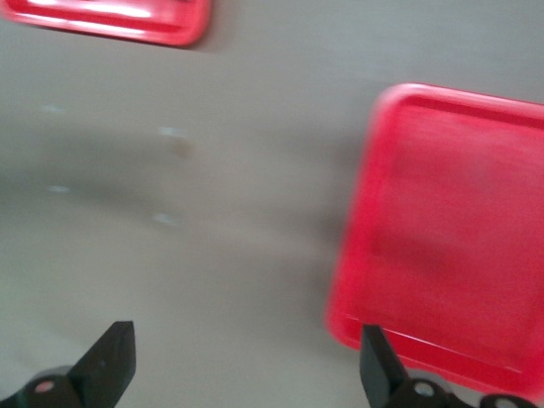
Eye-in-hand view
how about the spot at [272, 22], is it farther than 20 cm from the camera
A: No
B: Yes
=> B
Along the viewing direction, how far away is the spot at [447, 214]?
A: 68.6 cm
B: 44.1 cm
=> B
So how far away from us is the spot at [20, 319] in this picture?
A: 47.7 cm
B: 30.2 cm
C: 75.5 cm
=> C
